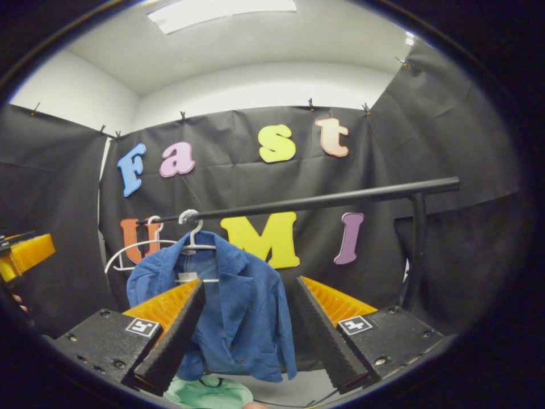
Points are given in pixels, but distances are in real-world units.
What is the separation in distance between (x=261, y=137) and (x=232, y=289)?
832 mm

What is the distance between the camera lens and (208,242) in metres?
0.383

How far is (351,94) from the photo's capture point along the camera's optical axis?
1.452 meters

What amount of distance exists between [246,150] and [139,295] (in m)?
0.845

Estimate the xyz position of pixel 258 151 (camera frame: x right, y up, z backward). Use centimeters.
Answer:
(-6.6, 30.9, -90.0)

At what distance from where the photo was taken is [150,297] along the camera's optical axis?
0.300m

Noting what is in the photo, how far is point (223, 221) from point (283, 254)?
0.324m

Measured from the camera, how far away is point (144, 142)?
2.847 ft

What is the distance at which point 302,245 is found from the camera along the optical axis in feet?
2.692

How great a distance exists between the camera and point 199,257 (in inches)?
14.99

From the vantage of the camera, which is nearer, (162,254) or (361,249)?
(162,254)

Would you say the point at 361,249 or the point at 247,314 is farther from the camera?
the point at 361,249

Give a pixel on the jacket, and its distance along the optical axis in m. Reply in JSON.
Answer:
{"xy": [238, 318], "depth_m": 0.340}

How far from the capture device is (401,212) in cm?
75.0

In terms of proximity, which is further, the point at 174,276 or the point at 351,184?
the point at 351,184

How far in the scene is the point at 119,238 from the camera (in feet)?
2.490

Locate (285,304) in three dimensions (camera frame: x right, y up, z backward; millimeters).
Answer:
(42, -284, -398)

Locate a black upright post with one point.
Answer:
(417, 250)

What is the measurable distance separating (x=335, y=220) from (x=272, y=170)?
16.17 inches
